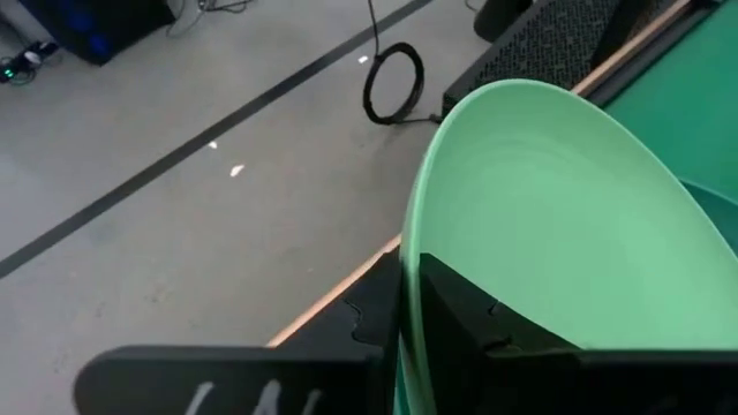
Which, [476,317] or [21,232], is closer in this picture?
[476,317]

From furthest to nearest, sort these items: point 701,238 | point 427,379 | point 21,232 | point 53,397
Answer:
point 21,232 → point 53,397 → point 701,238 → point 427,379

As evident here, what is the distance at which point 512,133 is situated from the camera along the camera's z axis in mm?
179

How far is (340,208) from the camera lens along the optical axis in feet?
4.16

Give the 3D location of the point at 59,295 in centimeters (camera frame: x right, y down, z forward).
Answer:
(-102.9, 27.9, 121.5)

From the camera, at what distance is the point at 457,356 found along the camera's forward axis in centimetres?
7.1

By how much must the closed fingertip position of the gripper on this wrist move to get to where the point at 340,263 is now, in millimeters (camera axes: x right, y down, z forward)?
(-107, 145, 1059)

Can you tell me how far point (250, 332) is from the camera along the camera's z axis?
3.584ft

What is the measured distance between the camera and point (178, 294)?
117.6cm

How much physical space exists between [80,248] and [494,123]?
1570mm

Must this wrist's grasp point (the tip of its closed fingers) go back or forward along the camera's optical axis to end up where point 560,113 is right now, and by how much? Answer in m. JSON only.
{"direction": "forward", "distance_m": 0.080}

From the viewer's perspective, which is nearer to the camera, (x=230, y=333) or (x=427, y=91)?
(x=230, y=333)

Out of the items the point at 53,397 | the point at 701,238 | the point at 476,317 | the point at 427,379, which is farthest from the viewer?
the point at 53,397

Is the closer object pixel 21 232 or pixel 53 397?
pixel 53 397

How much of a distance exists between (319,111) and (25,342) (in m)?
1.23

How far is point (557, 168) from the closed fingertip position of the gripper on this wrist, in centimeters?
12.6

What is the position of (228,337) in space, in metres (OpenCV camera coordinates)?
(-0.421, 0.371, 1.094)

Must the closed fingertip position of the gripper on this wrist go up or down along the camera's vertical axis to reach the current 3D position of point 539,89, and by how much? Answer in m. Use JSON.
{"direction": "up", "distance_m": 0.078}

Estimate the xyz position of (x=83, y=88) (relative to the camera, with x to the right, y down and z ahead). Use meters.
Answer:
(-1.354, -0.577, 1.734)

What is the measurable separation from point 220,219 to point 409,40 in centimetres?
111.2

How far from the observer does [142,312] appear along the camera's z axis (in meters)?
1.16

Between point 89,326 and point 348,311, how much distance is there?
56.48 inches

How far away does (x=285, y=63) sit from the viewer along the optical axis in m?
1.68

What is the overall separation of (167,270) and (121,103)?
92.6 centimetres

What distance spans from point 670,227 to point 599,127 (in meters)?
0.07

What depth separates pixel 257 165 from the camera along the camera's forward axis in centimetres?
139.8

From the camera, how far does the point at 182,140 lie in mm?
1511
